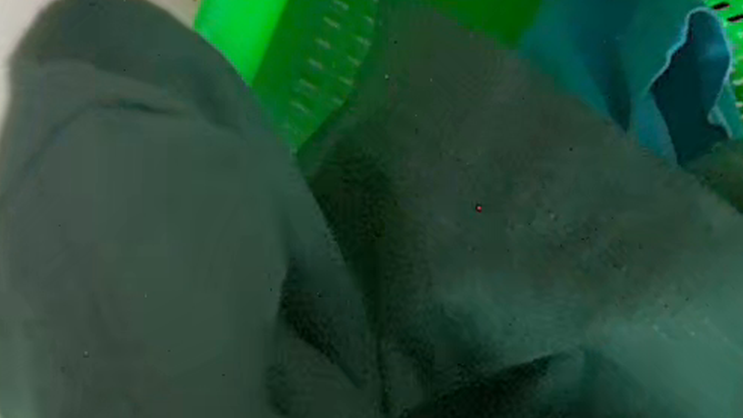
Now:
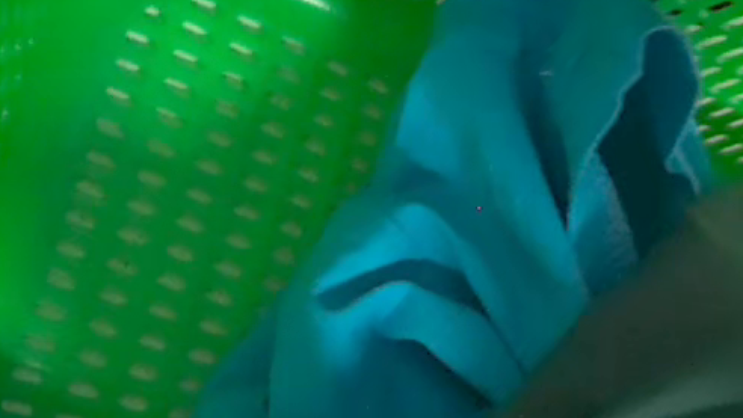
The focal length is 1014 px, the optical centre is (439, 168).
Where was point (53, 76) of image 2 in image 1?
[284, 17]
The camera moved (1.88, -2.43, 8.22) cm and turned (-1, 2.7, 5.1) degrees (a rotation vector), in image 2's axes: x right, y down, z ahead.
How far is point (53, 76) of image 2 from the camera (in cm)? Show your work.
In image 1: (284, 17)
Lens distortion: small, but non-square pixels can throw off triangulation
Estimated depth ≈ 21.8 cm
